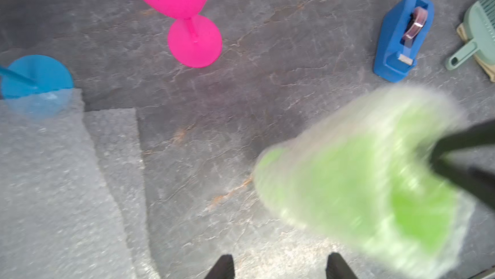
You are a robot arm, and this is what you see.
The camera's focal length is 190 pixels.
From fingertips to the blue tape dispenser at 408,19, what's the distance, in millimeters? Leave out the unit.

387

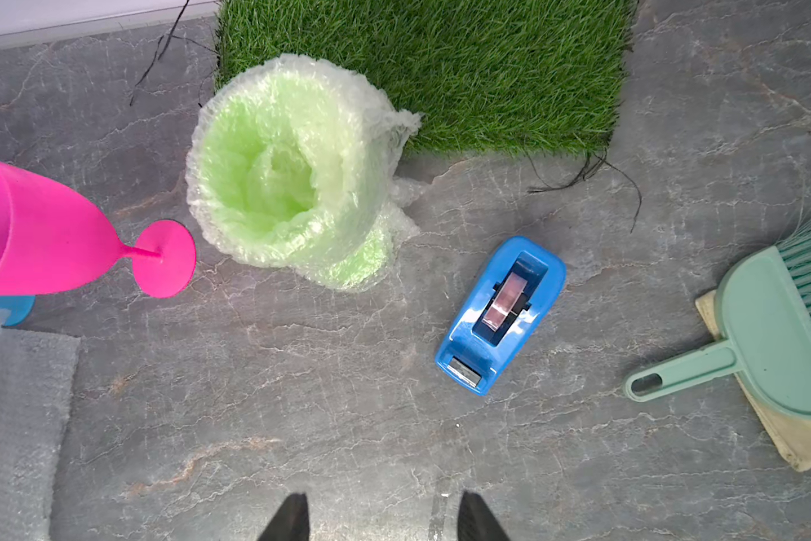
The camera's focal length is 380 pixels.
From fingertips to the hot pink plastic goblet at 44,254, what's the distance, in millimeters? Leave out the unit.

274

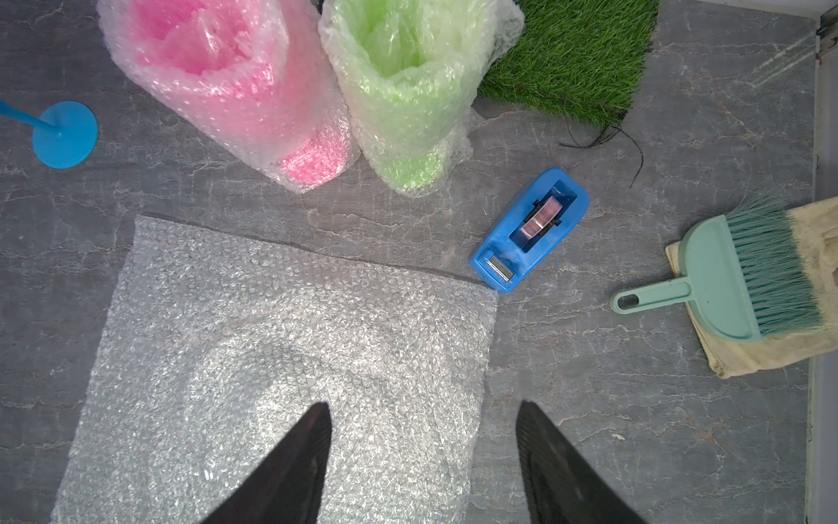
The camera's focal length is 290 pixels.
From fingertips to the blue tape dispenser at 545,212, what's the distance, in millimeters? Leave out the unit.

218

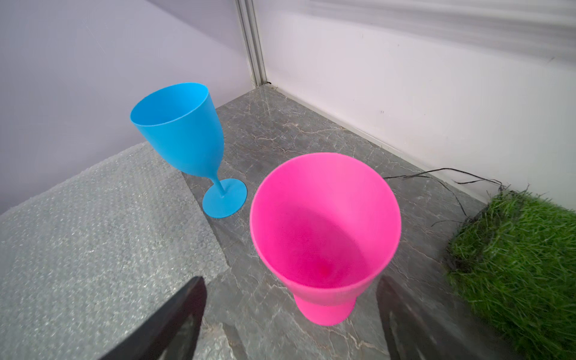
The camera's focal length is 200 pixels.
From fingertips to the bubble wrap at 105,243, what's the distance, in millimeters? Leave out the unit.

355

